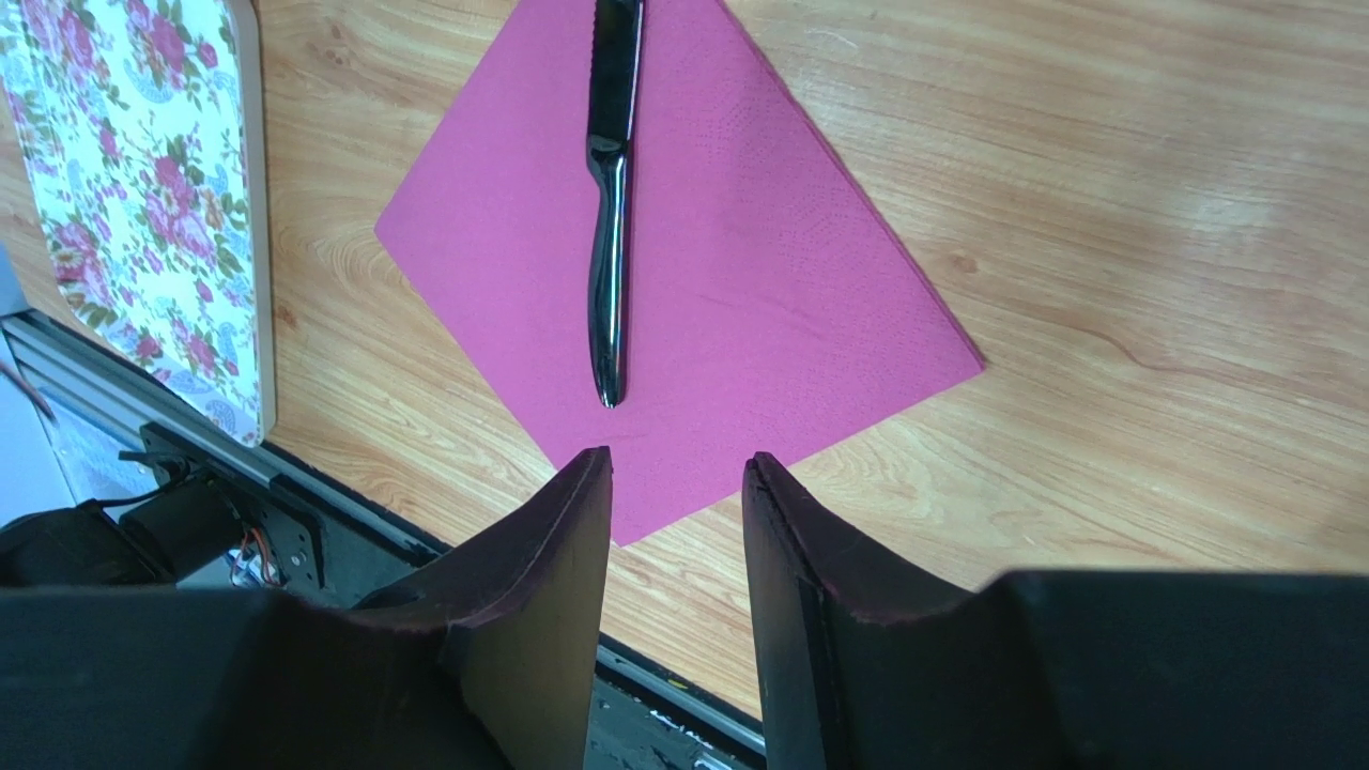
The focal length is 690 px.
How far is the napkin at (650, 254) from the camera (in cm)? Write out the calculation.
Actual size ≈ 20.1 cm
Endpoints: (494, 43), (802, 459)
Apparent size = √((802 − 494)² + (459 − 43)²) = 518 px
Distance from the camera = focal length × actual size ÷ apparent size = 690 × 20.1 ÷ 518 = 26.8 cm
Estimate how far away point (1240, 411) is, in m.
0.20
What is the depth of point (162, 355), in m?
0.49
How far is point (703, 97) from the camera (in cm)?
23.3
